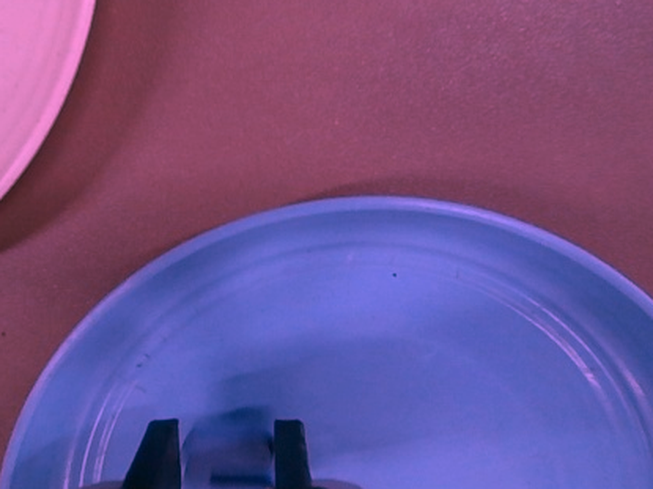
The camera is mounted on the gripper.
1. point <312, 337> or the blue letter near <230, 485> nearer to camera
The blue letter near <230, 485>
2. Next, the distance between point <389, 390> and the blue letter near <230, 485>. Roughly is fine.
~5 centimeters
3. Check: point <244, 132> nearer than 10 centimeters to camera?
No
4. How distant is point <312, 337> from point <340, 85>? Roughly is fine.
~7 centimeters
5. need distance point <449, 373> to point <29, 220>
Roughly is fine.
~13 centimeters
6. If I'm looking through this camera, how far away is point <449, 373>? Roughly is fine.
~18 centimeters
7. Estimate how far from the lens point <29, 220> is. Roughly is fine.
~17 centimeters
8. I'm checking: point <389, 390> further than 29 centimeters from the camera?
No
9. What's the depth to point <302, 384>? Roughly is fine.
~18 centimeters
